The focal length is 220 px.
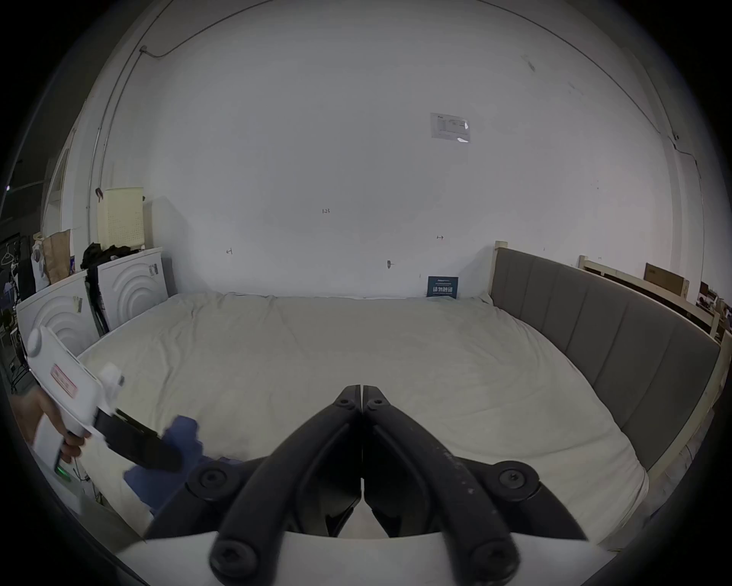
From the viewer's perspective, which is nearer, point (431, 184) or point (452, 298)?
point (431, 184)

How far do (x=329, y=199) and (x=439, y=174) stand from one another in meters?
0.598

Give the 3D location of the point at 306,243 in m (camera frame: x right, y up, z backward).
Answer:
(-0.326, 0.273, -1.130)

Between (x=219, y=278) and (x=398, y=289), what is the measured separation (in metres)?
1.152

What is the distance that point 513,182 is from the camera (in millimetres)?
959

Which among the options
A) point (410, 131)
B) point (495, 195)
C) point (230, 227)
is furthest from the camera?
point (230, 227)

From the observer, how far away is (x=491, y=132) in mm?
877

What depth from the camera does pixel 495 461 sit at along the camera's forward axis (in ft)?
0.881

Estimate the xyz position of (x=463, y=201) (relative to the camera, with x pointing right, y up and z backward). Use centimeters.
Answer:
(51.9, 49.6, -102.1)

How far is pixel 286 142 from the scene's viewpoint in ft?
3.149

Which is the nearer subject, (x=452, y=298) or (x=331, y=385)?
(x=331, y=385)

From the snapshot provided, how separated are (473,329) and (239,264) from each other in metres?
1.296

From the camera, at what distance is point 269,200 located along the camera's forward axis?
3.489 feet

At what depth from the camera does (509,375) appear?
0.478 metres

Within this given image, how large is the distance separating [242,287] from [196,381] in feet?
2.909

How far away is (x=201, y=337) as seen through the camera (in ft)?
2.133

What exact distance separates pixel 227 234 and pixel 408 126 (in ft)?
4.003

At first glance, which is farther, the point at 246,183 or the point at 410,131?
the point at 246,183

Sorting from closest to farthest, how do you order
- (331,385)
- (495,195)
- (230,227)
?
(331,385)
(495,195)
(230,227)

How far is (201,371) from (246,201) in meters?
0.985

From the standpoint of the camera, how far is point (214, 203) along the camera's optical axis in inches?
42.16

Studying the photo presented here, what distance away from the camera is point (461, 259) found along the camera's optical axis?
1118 millimetres

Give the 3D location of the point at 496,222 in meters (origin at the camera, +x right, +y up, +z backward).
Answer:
(0.734, 0.404, -1.040)
